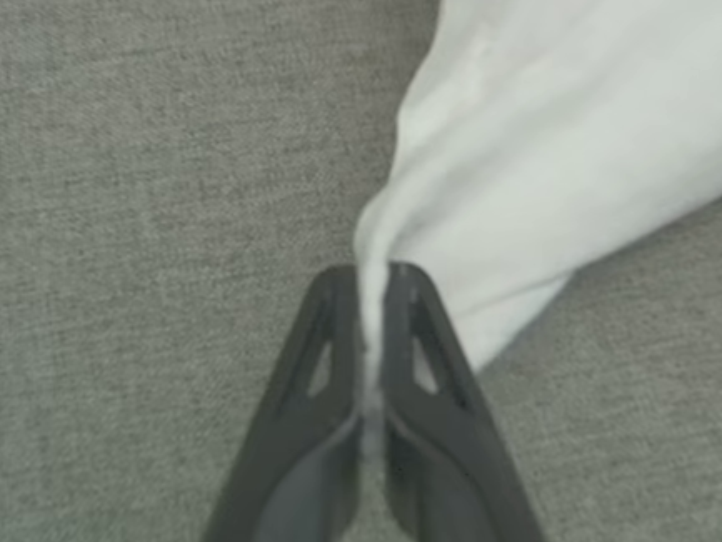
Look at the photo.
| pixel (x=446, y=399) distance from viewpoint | 3 inches |
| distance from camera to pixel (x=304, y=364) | 3 inches |
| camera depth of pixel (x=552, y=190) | 5 inches |
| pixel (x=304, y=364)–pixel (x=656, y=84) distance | 3 inches |
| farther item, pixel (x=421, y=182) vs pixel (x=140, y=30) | pixel (x=140, y=30) |
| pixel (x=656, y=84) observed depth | 5 inches |
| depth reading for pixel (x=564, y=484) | 5 inches |
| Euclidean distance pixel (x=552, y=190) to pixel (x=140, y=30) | 3 inches |
